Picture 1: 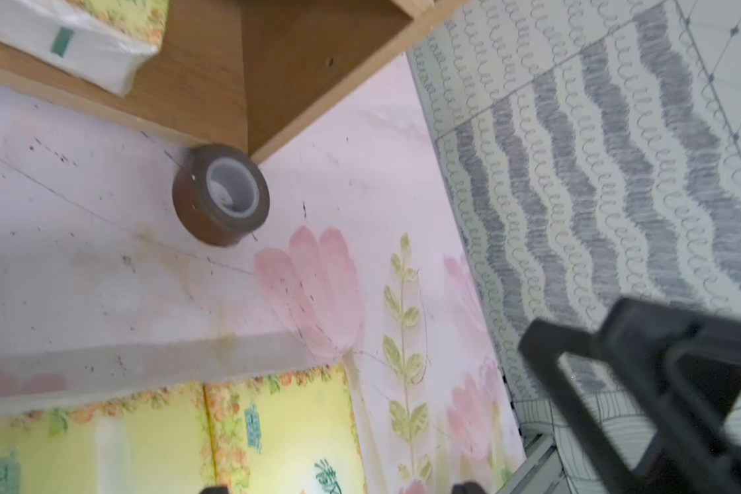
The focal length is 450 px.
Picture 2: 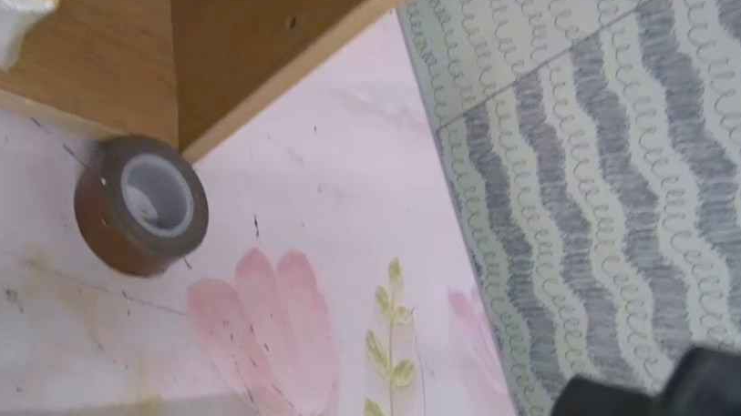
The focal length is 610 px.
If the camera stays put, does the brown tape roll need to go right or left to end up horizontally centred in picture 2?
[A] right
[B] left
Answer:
[A]
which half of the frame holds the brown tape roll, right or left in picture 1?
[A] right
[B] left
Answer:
[B]
